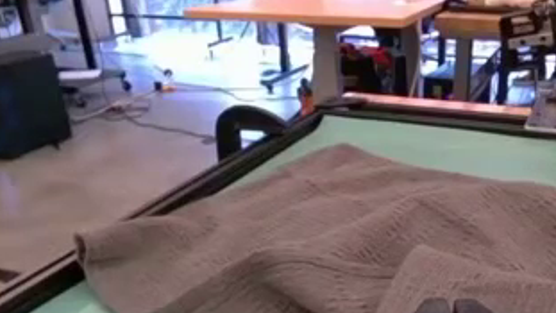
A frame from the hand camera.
The picture puts the towel at (535, 258) at a depth of 37.0 cm.
Of the surface at (147, 228) and the surface at (174, 288), the lower depth value goes to the surface at (174, 288).
Measured from the camera, the surface at (208, 306) is 38.7 cm away.
The distance from the camera to the surface at (367, 174) is 54.1 cm.
Measured from the camera, the farther of the surface at (531, 242) and the surface at (360, 102) is the surface at (360, 102).
From the lens, the surface at (378, 238) is about 40.6 cm away.
The segment joining the surface at (367, 174) and the towel at (535, 258) has a length of 20.1 cm.
Taking depth into account, the surface at (378, 238) and the surface at (174, 288) are 15.0 cm apart.
